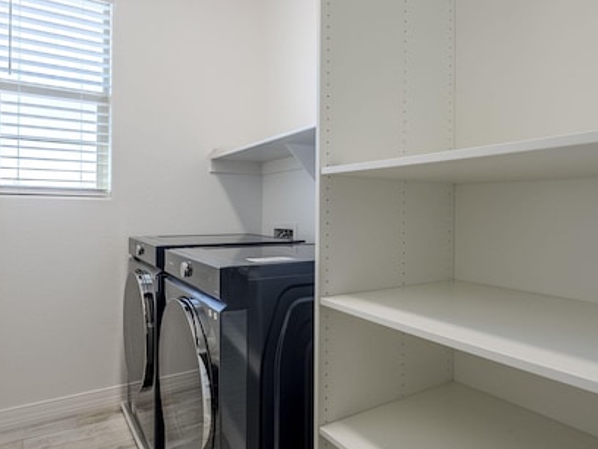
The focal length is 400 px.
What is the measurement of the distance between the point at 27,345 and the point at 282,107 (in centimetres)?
200

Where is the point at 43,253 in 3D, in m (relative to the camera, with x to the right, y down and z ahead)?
(-1.39, 0.15, 2.25)

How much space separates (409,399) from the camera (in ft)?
4.09

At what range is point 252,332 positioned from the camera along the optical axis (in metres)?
1.17

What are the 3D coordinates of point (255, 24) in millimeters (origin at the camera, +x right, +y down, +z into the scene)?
(-301, -1414, 2813)

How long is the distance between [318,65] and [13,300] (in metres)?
2.09

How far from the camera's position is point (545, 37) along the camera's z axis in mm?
1104

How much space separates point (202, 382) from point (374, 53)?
1.08 meters

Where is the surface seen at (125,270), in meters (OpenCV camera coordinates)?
(-1.03, 0.27, 2.44)

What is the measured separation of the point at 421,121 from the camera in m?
1.27

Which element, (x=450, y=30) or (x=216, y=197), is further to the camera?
(x=216, y=197)

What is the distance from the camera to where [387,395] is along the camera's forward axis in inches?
47.9

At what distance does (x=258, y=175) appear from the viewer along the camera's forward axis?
9.31 feet

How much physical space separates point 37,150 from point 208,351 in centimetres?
175

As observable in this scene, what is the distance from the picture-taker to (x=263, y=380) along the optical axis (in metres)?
1.17

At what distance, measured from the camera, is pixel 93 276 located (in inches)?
93.1

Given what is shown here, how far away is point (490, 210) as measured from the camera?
127 cm

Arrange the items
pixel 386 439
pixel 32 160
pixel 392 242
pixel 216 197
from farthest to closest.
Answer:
pixel 216 197 > pixel 32 160 > pixel 392 242 > pixel 386 439

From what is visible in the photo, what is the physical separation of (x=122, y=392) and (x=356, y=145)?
7.14 feet

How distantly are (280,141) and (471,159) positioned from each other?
1273mm

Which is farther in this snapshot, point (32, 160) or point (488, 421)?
point (32, 160)

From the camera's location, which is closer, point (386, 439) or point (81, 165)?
point (386, 439)

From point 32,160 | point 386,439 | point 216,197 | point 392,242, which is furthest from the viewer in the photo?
point 216,197
